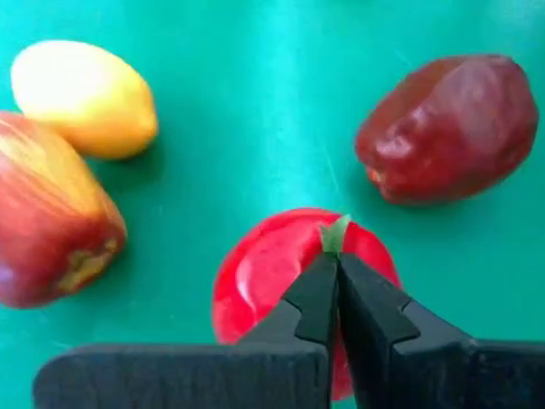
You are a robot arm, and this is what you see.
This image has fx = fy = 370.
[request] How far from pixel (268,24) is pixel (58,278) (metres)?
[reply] 0.215 metres
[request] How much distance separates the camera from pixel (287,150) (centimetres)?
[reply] 22.9 centimetres
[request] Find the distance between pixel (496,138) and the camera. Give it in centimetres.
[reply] 15.4 centimetres
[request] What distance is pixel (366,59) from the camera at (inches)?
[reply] 10.0 inches
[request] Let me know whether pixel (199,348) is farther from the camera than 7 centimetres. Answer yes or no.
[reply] No
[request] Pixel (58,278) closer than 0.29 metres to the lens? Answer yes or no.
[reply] Yes
